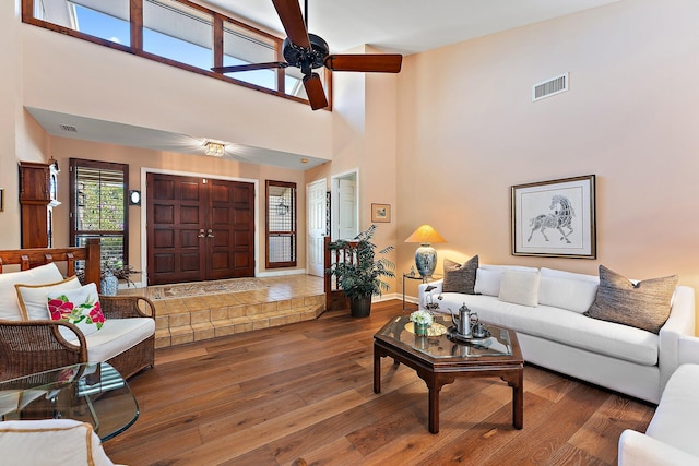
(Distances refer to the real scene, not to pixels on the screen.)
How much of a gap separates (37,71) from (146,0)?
69.8 inches

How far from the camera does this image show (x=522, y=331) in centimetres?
274

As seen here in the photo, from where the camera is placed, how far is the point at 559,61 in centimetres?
334

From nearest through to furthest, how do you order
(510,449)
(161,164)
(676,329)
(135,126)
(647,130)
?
(510,449), (676,329), (647,130), (135,126), (161,164)

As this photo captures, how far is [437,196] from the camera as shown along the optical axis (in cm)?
459

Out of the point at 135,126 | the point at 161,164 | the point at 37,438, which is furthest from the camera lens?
the point at 161,164

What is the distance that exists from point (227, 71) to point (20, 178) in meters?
2.44

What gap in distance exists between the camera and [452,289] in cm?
371

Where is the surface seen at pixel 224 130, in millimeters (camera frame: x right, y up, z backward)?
(-1854, 1522, -4367)

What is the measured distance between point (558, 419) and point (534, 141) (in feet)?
9.76

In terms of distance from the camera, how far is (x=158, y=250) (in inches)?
197

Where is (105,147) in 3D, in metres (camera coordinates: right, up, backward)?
(-3.81, 1.33, -4.60)

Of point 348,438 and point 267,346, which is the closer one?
point 348,438

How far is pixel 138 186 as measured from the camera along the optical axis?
191 inches

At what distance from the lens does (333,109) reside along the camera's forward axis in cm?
544

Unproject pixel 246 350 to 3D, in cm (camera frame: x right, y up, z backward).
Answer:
(-106, -121, -302)

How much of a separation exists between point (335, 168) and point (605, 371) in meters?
4.49

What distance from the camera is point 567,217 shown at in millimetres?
3283

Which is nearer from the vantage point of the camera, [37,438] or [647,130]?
[37,438]

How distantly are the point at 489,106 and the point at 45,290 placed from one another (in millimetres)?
4999

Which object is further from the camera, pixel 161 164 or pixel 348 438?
pixel 161 164

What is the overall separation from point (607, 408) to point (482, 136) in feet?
10.7

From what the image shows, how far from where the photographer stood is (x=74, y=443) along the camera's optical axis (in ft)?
1.88
